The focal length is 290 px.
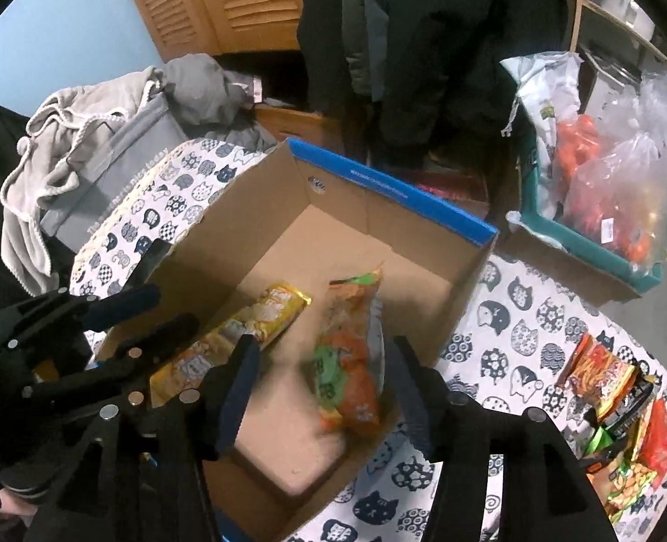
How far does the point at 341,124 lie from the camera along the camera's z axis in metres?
0.689

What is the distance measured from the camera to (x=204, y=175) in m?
0.441

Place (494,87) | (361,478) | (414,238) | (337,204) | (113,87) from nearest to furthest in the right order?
(361,478)
(414,238)
(337,204)
(494,87)
(113,87)

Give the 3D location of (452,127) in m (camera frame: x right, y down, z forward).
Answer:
(0.261, -0.310, 0.524)

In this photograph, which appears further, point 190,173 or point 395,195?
point 190,173

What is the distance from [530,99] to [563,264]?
283mm

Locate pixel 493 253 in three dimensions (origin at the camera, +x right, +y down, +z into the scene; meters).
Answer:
(0.183, -0.020, 0.291)

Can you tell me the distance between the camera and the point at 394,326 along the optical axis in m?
0.288

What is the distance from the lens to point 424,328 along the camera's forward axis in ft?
0.924

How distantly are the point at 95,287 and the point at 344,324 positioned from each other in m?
0.438

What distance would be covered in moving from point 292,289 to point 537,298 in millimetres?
280

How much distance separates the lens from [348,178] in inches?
10.40

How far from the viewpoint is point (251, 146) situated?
2.668 feet

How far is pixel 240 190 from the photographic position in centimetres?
26.6

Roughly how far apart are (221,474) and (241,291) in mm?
210

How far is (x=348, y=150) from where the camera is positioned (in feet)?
2.551

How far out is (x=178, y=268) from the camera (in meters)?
0.244

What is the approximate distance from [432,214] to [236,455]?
1.002ft

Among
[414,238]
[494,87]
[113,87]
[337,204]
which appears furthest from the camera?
[113,87]

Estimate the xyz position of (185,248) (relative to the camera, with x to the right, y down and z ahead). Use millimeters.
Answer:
(-138, -21, 241)

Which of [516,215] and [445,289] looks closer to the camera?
[445,289]

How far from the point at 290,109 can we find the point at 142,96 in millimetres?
461

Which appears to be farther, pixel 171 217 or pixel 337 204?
pixel 171 217
